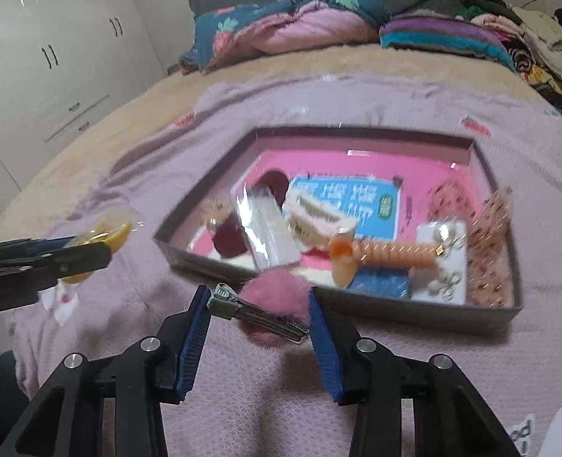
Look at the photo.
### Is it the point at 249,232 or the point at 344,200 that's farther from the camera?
the point at 344,200

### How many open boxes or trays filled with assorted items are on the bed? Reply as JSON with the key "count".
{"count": 1}

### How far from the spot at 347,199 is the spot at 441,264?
4.9 in

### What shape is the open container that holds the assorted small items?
Rectangular, with low sides

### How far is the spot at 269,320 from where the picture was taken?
4.4 in

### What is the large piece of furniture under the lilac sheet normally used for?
It is normally used for sleeping or resting on.

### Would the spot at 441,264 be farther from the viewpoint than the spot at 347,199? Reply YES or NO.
NO

